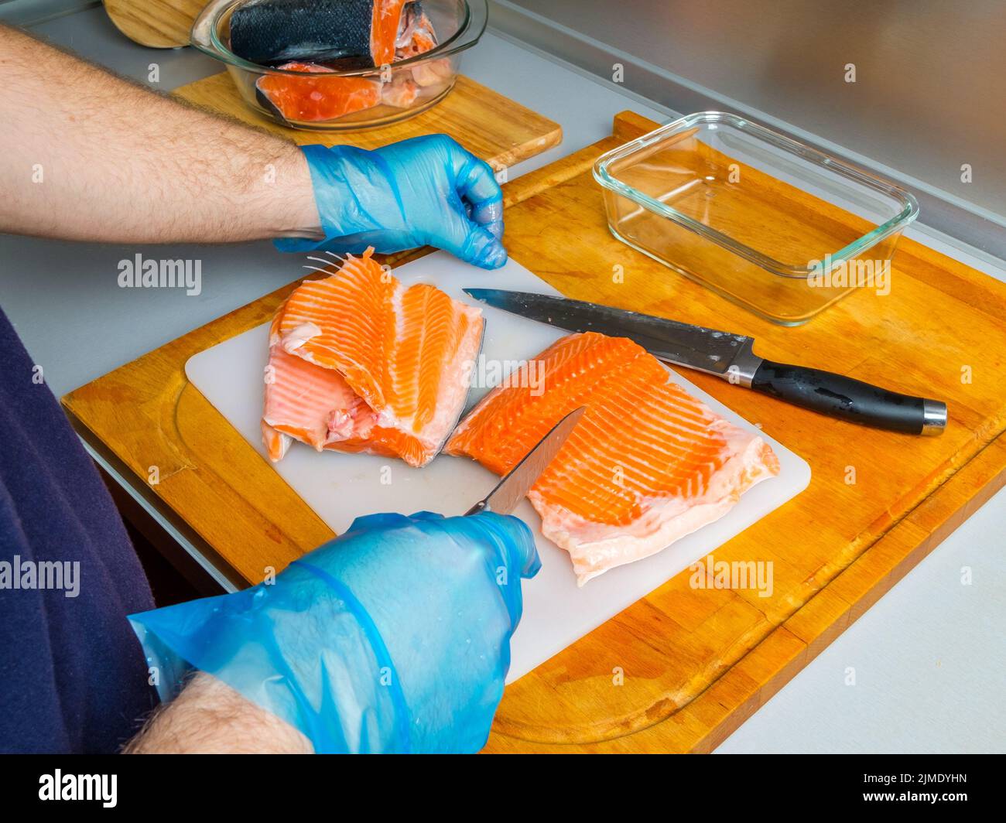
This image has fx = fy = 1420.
Query: Quick one: depth of the glass baking dish @ <754, 214>? Report lengths in centimetres. Use a full sentence.
Result: From where the picture was taken, the glass baking dish @ <754, 214> is about 100.2 centimetres away.
Query: How far do you reckon the blue disposable glove @ <368, 633> is from the raw salmon piece @ <616, 450>? Report lengths in centimetres. Use a full sentence.
Result: The actual distance between the blue disposable glove @ <368, 633> and the raw salmon piece @ <616, 450> is close to 22.4 centimetres.
Query: Measure the width of the raw salmon piece @ <616, 450> from the image. Report lengths in centimetres. Use a full sentence.
Result: The raw salmon piece @ <616, 450> is approximately 13.7 centimetres in width.
Query: Does the white plastic cutting board @ <467, 478> fit in 10 centimetres of space side to side? (Y/N)
Result: N
Query: Would a ruler show the blue disposable glove @ <368, 633> as wider than 20 centimetres? (Y/N)
Result: N
Query: Which of these two is the bigger thing: the glass baking dish @ <754, 214>, the kitchen knife @ <730, 361>? Use a full sentence.
Result: In reality, between the glass baking dish @ <754, 214> and the kitchen knife @ <730, 361>, the bigger object is the kitchen knife.
Query: How much distance separates the camera from the raw salmon piece @ <616, 450>? Report lengths in centimetres. Use a full sentence.
Result: The raw salmon piece @ <616, 450> lies at roughly 84.0 centimetres from the camera.
